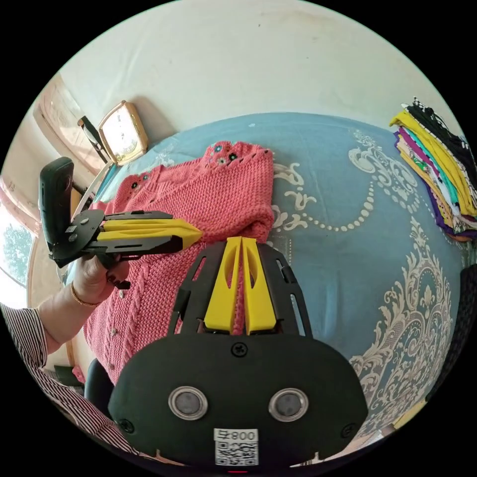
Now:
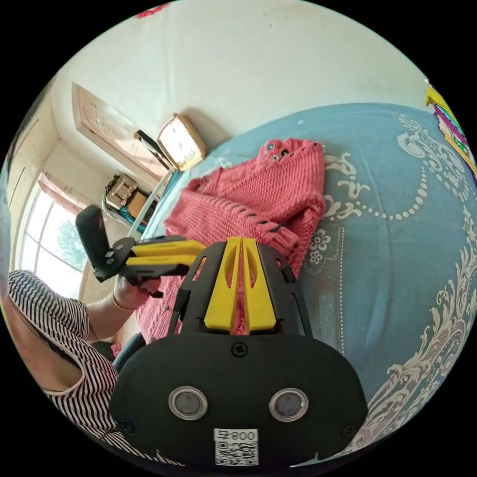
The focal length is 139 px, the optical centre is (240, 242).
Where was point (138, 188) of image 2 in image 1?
[73, 183]
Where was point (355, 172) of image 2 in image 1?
[303, 183]
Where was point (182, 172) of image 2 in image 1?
[119, 167]
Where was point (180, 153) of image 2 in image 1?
[120, 145]
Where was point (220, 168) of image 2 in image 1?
[161, 166]
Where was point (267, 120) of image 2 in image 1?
[217, 118]
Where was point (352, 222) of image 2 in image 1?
[298, 234]
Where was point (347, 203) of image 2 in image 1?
[293, 214]
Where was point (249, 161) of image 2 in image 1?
[193, 161]
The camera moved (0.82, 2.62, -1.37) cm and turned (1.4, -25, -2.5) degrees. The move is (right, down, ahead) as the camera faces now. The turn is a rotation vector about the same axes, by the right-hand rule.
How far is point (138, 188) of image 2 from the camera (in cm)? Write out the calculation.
Match in image 1: (73, 183)
Lens distortion: too large to triangulate
Depth by eye: about 188.9 cm
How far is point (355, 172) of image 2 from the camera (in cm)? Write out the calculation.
Match in image 1: (303, 183)
Lens distortion: too large to triangulate
Depth by eye: about 18.5 cm
